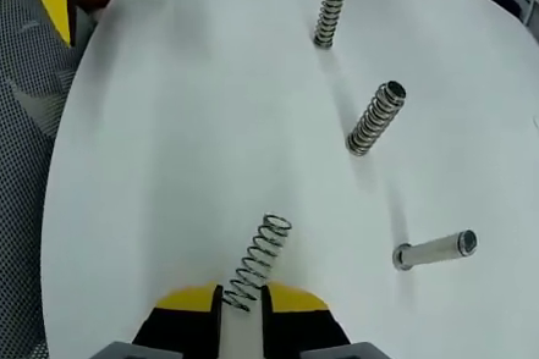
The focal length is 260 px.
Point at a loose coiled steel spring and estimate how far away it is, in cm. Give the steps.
Position in the image: (259, 257)
Opposite edges: (244, 255), (272, 269)
Apparent span = sqrt((272 - 244)**2 + (269 - 255)**2) = 31 px
Actual span ~ 1.7 cm
Distance from the camera = focal length * actual span / apparent span = 260 * 1.7 / 31 = 14.3 cm
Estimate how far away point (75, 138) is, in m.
0.17
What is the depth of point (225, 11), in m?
0.22
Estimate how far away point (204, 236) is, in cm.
13.9
